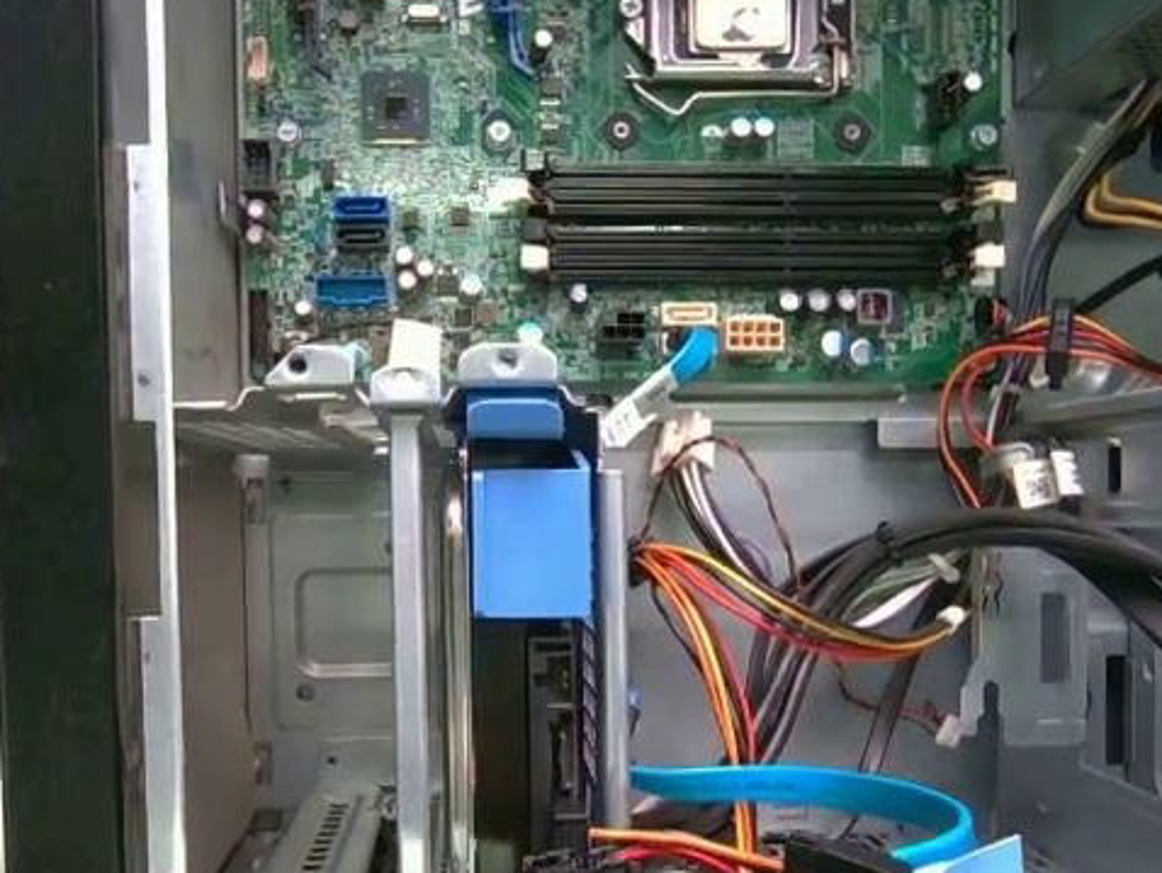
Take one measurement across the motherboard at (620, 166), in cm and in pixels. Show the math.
Real size ≈ 24.4 cm
Edges: (244, 166), (997, 166)
Apparent size = 997 - 244 = 753 px
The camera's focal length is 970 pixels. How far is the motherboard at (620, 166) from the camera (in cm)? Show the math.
Depth = focal length · real size / apparent size = 970 · 24.4 / 753 = 31.4 cm
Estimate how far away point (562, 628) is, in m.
0.177
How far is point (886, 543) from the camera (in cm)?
27.4
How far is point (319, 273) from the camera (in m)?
0.306
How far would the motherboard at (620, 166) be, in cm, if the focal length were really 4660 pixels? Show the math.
Depth = focal length · real size / apparent size = 4660 · 24.4 / 753 = 151.0 cm
